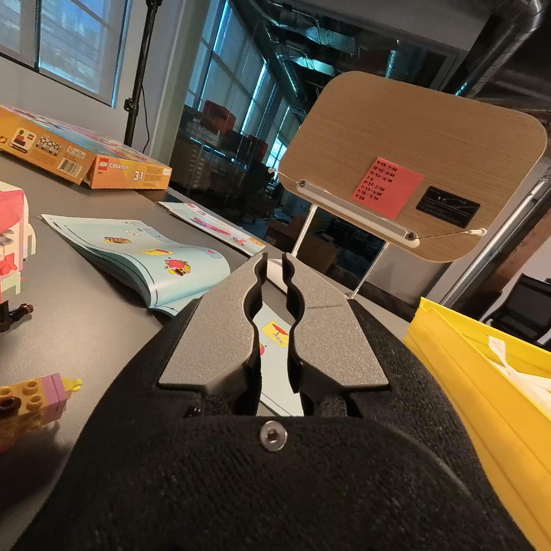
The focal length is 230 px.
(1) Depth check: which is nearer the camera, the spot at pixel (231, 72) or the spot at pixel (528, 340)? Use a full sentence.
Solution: The nearer to the camera, of the spot at pixel (231, 72) and the spot at pixel (528, 340), is the spot at pixel (528, 340).
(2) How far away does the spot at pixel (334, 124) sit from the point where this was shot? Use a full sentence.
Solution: The depth of the spot at pixel (334, 124) is 1.3 feet.
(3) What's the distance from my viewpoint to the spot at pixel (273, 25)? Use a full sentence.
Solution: The distance from the camera to the spot at pixel (273, 25) is 11.2 feet.
